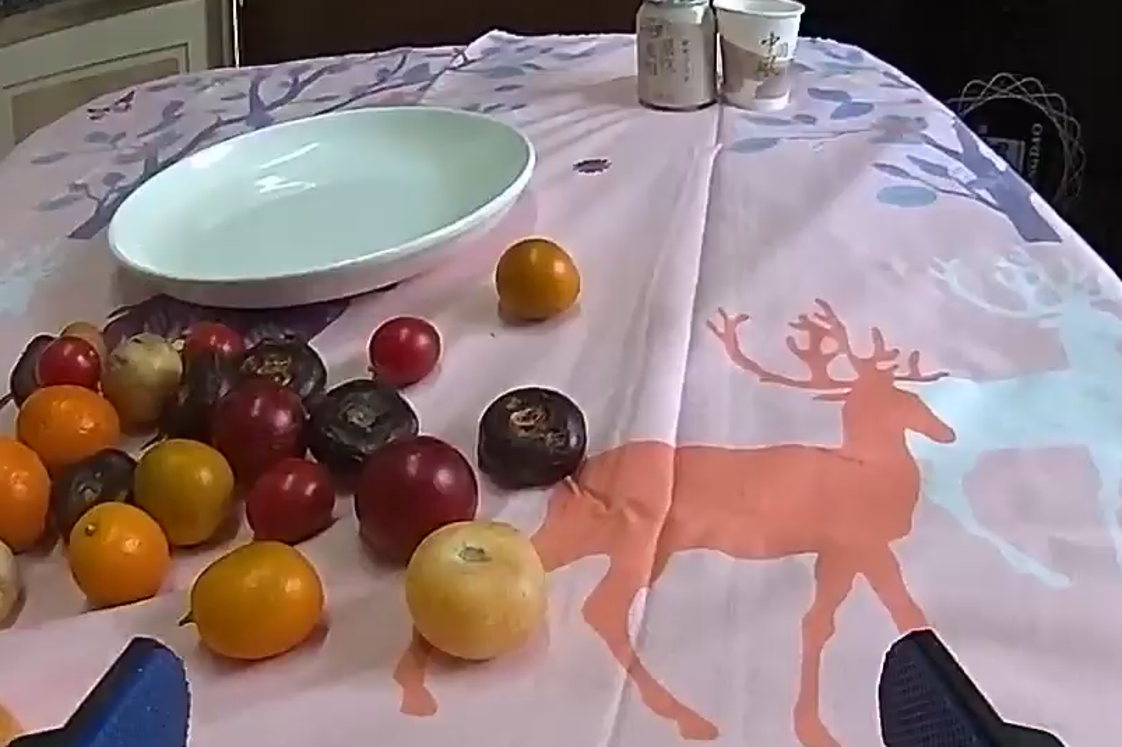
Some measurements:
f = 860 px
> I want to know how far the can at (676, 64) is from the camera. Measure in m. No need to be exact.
0.63 meters from the camera.
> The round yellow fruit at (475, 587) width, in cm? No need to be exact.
I'd say 4 centimeters.
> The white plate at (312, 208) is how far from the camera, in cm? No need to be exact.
52 centimeters.
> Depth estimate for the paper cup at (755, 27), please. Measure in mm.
Estimated at 598 millimeters.
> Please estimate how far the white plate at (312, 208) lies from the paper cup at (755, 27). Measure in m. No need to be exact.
Around 0.36 meters, point to point.
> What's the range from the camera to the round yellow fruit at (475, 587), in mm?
Somewhere near 234 millimeters.
